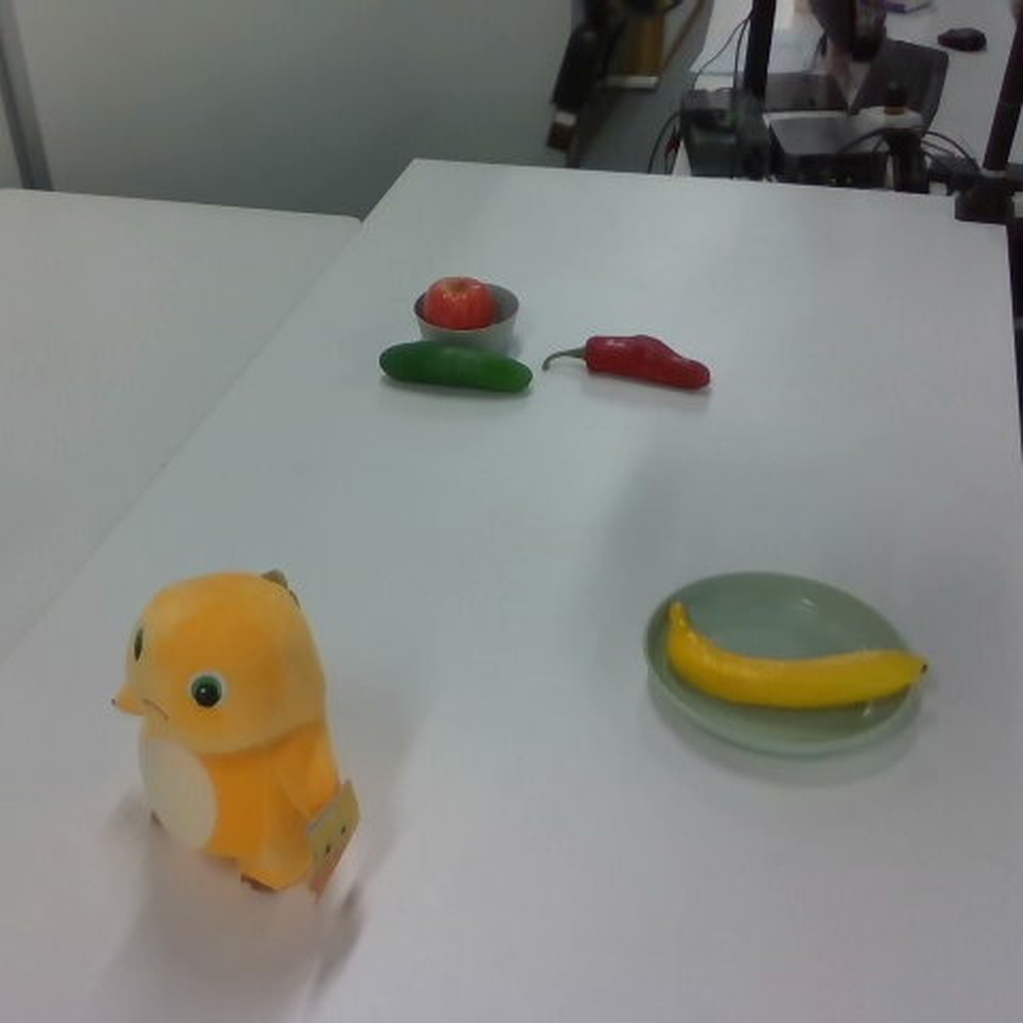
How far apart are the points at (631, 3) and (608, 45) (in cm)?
4.2
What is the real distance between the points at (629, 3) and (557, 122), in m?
0.107
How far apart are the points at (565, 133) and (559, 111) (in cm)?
1.9
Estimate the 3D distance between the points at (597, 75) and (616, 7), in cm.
5.5
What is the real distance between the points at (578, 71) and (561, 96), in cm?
2.5
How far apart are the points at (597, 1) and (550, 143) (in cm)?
11.8
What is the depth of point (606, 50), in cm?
106.3
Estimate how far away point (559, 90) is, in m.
1.048
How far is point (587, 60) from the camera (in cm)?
102.9
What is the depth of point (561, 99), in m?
1.052
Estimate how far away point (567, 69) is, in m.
1.038
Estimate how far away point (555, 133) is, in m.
1.088
